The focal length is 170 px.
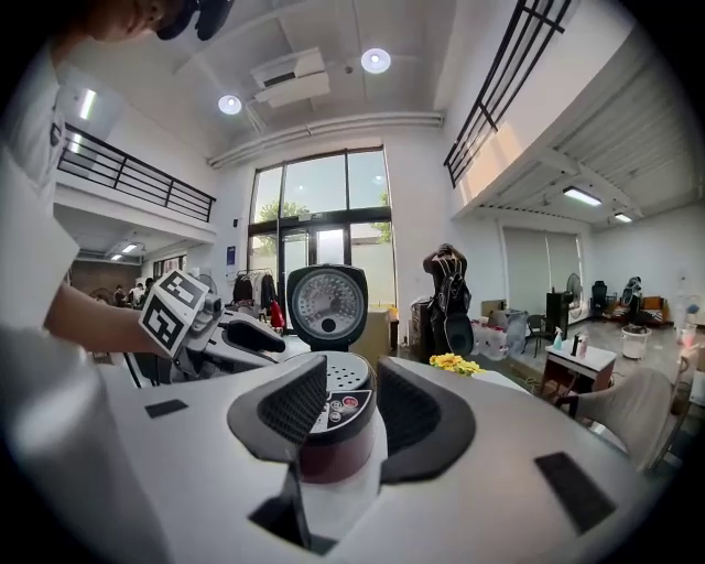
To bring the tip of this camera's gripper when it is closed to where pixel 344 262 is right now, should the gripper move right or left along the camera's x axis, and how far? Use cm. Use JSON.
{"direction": "left", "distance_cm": 19.4}

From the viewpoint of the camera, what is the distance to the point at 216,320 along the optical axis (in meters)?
0.200

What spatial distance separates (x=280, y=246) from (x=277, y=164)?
8.045 feet

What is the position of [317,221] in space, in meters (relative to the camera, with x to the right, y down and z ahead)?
(-0.804, -1.243, 3.587)

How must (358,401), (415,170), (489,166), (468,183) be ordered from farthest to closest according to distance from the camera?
(415,170), (468,183), (489,166), (358,401)

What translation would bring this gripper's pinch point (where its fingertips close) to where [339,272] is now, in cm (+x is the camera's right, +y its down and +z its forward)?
(-3.6, -6.8, 40.9)

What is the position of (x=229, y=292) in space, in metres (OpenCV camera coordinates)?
(-3.005, 0.365, 3.495)

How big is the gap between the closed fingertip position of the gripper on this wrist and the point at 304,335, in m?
0.465

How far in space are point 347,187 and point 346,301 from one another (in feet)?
12.206

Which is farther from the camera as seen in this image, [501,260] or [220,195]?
[220,195]

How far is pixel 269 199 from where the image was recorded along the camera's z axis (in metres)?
3.861

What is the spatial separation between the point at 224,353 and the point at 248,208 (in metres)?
4.836

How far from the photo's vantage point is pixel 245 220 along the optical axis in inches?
145.14

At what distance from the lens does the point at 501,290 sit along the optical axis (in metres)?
2.755

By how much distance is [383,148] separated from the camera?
3.282 meters

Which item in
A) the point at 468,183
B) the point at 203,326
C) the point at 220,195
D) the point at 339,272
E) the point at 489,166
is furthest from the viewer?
the point at 220,195

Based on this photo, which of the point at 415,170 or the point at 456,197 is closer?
the point at 456,197

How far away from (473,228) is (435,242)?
0.902 m

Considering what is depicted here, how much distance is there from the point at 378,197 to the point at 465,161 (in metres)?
1.891

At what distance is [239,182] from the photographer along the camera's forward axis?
11.999 ft

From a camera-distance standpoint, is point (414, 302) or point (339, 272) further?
point (414, 302)

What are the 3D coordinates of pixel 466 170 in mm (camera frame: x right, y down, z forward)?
(2012, -1917, 2340)

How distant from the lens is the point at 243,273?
11.717 feet

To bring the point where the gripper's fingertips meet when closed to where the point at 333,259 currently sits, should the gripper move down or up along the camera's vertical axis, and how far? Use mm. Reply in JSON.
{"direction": "up", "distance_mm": 442}

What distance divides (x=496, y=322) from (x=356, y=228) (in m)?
3.371

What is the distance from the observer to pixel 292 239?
3.702 metres

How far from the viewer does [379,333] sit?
200.6 centimetres
